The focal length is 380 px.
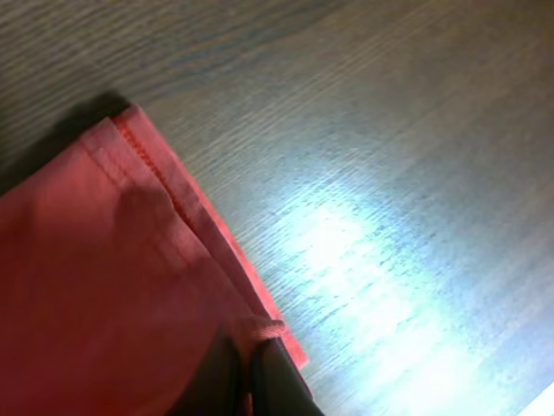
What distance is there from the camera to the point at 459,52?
0.232 meters

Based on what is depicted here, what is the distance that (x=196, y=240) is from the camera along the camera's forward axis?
18.7cm

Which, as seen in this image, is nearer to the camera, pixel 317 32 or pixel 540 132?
pixel 317 32

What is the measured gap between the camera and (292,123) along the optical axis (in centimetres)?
19.8

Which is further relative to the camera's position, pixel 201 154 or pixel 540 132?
pixel 540 132

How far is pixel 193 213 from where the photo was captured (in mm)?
184

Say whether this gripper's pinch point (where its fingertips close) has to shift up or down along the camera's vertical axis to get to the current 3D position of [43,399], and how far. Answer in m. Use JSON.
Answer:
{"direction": "down", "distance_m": 0.060}

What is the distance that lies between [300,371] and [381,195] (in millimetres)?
122

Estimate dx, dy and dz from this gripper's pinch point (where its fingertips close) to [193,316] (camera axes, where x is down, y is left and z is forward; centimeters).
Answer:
(2.2, 3.5, 10.0)

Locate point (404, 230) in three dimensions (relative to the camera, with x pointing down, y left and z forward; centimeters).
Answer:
(1.4, -8.1, 24.8)

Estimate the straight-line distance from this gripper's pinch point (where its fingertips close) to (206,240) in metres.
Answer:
0.101

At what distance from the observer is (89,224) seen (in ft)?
0.542

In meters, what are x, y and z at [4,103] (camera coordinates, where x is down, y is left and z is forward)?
(-0.043, 0.112, 0.143)

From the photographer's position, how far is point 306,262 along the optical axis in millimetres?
223

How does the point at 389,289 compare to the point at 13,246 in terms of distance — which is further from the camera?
the point at 389,289

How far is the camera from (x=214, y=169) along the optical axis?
18.7 centimetres

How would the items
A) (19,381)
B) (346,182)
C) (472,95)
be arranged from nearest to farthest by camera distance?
(19,381) → (346,182) → (472,95)

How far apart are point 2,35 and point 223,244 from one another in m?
0.132

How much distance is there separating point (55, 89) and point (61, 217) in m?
0.056

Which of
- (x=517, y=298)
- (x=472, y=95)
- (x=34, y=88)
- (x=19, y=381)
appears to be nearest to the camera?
(x=34, y=88)

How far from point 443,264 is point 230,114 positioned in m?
0.184

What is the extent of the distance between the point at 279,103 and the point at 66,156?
0.105m

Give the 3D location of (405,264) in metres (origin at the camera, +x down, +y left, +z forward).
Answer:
(0.037, -0.084, 0.256)

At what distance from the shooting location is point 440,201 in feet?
0.836

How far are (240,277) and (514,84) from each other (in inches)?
8.52

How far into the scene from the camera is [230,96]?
18.1 cm

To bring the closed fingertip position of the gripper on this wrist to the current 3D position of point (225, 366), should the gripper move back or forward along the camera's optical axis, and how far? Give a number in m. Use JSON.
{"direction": "back", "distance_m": 0.025}
